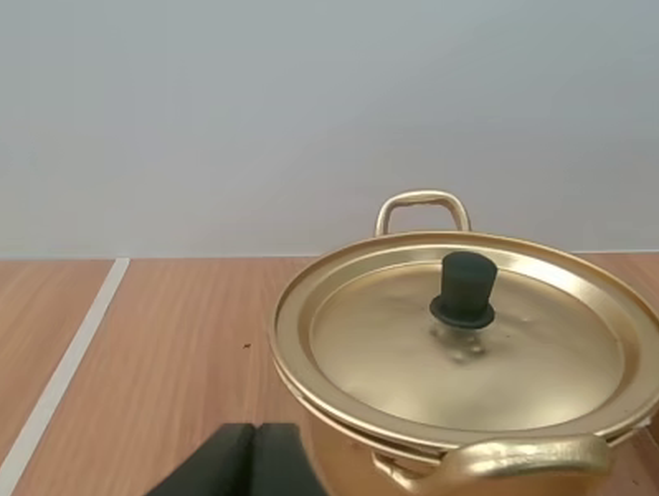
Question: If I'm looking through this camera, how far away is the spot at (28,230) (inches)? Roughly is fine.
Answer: 19 inches

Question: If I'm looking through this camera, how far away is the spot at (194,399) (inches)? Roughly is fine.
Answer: 14 inches

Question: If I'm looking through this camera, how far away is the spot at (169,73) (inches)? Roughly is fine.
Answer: 17 inches

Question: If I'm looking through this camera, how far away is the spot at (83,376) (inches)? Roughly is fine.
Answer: 14 inches

